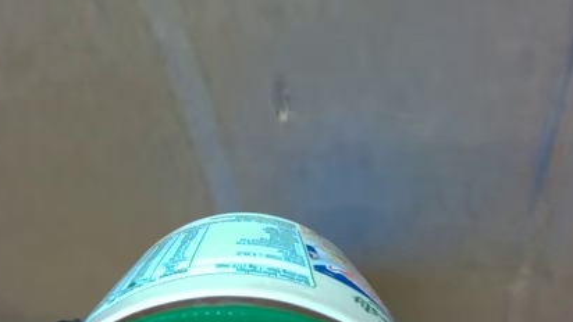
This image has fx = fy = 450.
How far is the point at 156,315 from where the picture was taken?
approximately 2.7 in

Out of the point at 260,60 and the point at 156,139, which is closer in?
the point at 260,60

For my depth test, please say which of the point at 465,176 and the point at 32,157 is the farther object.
the point at 32,157

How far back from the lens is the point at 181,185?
approximately 8.8 in

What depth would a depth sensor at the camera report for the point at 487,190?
approximately 7.7 in

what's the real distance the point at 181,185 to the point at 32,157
approximately 3.3 in

